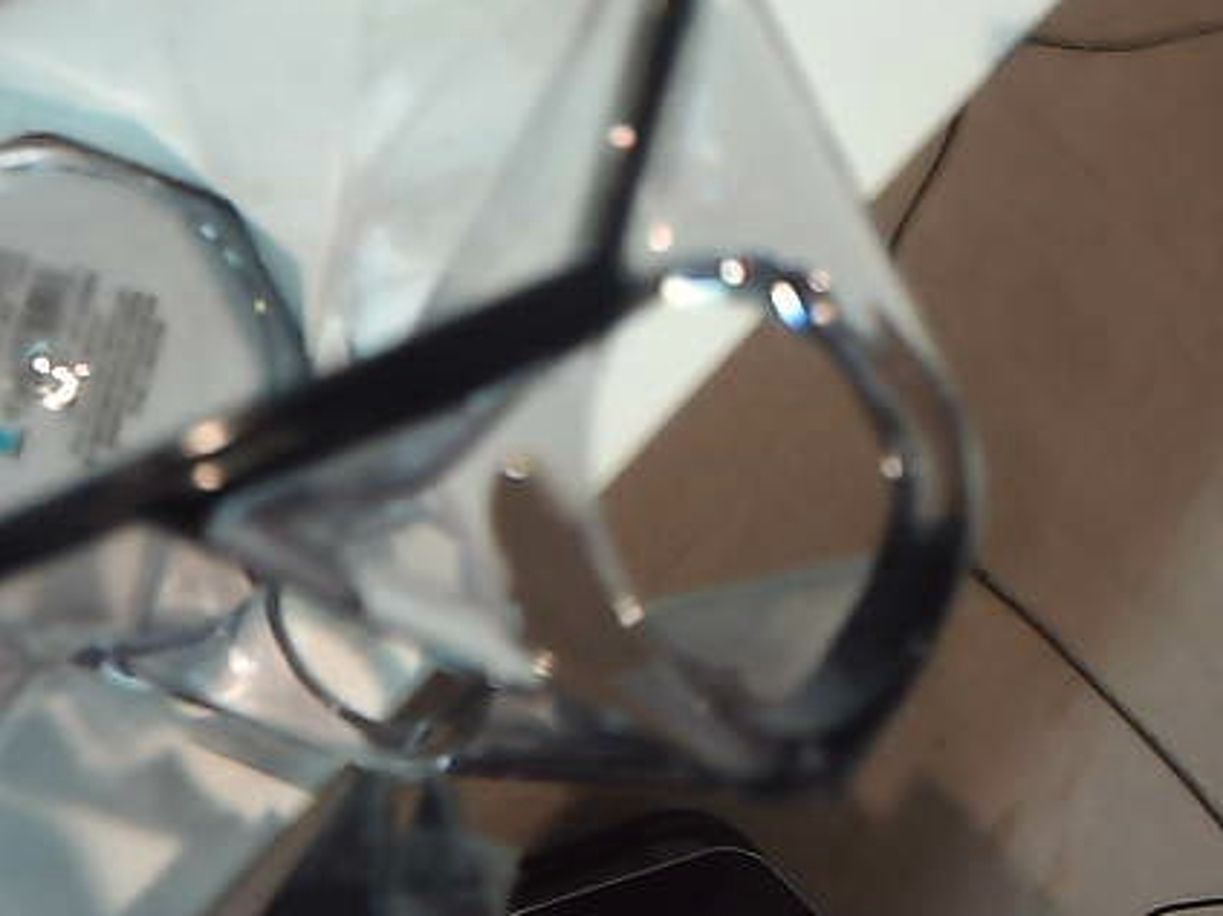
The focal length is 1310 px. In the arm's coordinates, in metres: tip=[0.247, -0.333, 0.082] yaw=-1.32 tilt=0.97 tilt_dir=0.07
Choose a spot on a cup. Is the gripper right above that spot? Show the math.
Cup: pixel (452, 36)
Spot straight below the gripper: (316, 852)
Gap right in the picture: about 0.009 m
Gap up in the picture: about 0.106 m
Picture right, in the arm's axes = (cos(yaw), sin(yaw)) = (cos(-1.32), sin(-1.32)) = (0.248, -0.969)
Picture up, in the arm's axes = (-sin(yaw), cos(yaw)) = (0.969, 0.248)
Move = gap right * picture right + gap up * picture up = 0.009 * (0.248, -0.969) + 0.106 * (0.969, 0.248) = (0.105, 0.018) m
Target = tip + move = (0.247, -0.333) + (0.105, 0.018) = (0.352, -0.315) m
Distance to move = sqrt(0.105^2 + 0.018^2) = 0.107 m
Lined up (within 0.02 m)? 0.107 >= 0.02, so no
